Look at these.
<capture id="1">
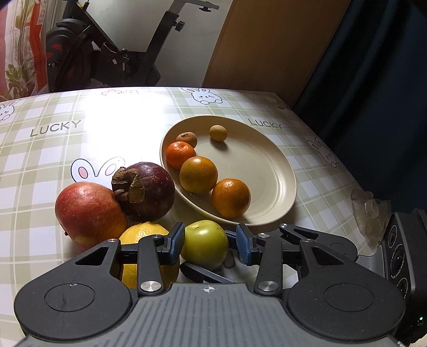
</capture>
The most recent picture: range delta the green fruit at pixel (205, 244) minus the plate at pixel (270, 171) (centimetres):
-14.5
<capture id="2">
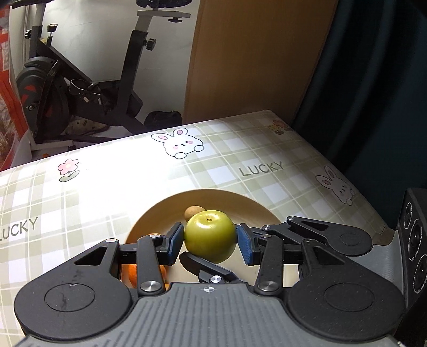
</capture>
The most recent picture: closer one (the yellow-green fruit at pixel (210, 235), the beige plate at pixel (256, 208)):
yellow-green fruit
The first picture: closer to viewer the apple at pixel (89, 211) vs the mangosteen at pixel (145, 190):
apple
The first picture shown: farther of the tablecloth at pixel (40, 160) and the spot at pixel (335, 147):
spot at pixel (335, 147)
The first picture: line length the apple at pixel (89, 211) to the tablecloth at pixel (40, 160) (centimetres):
16.1
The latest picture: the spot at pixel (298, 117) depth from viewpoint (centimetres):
52.1
